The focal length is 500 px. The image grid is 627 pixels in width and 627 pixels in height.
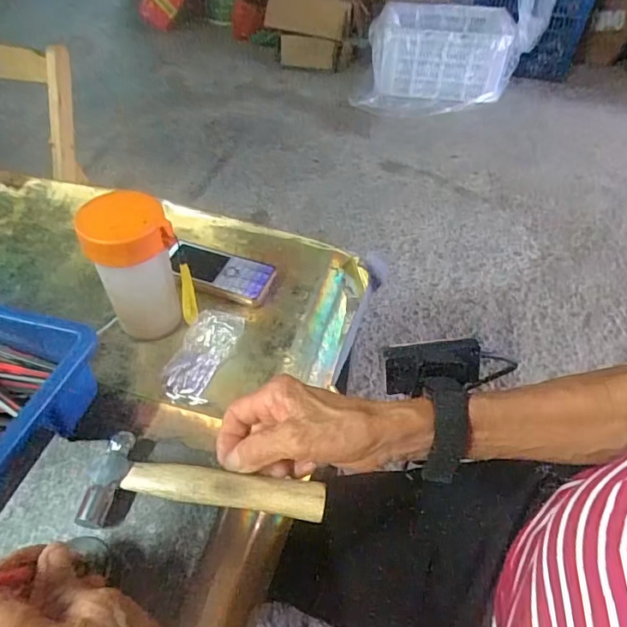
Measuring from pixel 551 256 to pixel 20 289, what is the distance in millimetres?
1354

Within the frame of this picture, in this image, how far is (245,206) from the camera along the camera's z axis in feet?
5.14

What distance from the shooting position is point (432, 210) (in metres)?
1.60

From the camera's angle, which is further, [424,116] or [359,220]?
[424,116]

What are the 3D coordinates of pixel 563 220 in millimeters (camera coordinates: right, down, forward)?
(773, -288, 1551)

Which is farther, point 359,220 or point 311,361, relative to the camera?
point 359,220

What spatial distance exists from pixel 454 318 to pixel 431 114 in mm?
1145

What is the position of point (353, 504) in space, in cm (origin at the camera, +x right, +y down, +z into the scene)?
(3.6, 17.2, 45.3)

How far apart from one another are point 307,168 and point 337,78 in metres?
0.71

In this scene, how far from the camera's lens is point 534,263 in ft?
4.66

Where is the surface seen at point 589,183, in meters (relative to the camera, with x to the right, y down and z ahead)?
(0.930, -0.437, 1.687)

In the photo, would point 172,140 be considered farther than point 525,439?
Yes

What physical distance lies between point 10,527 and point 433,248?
129.8cm

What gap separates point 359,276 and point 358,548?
0.942 feet

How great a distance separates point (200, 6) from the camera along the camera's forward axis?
2.25 m

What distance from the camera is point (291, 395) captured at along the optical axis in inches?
12.59

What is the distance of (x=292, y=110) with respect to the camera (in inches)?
78.99

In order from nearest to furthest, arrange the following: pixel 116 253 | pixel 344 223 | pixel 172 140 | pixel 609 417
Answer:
1. pixel 609 417
2. pixel 116 253
3. pixel 344 223
4. pixel 172 140

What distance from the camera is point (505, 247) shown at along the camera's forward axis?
57.78 inches

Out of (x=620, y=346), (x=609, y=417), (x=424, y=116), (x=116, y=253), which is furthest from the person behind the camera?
(x=424, y=116)

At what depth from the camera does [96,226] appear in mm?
399

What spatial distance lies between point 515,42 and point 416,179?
0.92 meters

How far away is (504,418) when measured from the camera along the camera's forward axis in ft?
1.04
